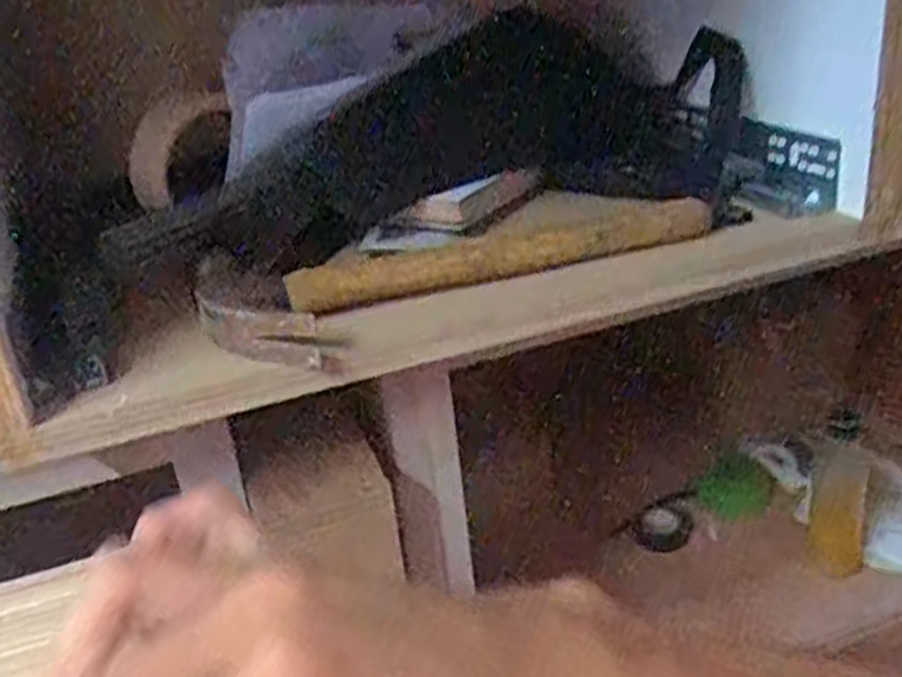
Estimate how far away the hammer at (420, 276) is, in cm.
55.0
